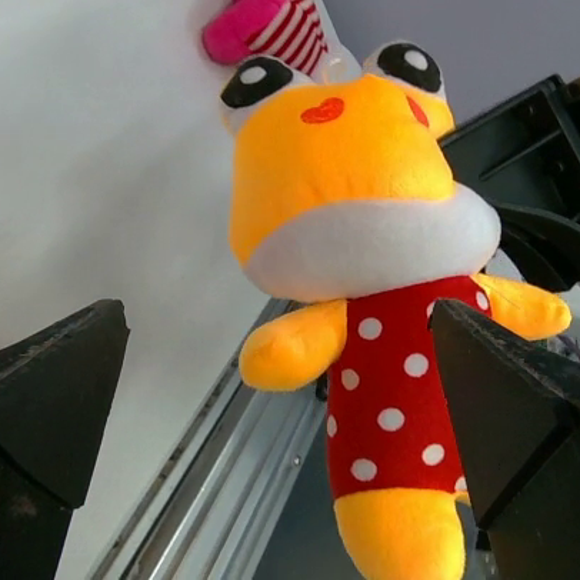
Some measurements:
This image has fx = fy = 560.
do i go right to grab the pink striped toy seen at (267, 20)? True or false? false
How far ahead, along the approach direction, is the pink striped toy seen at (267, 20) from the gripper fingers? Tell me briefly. 14 inches forward.
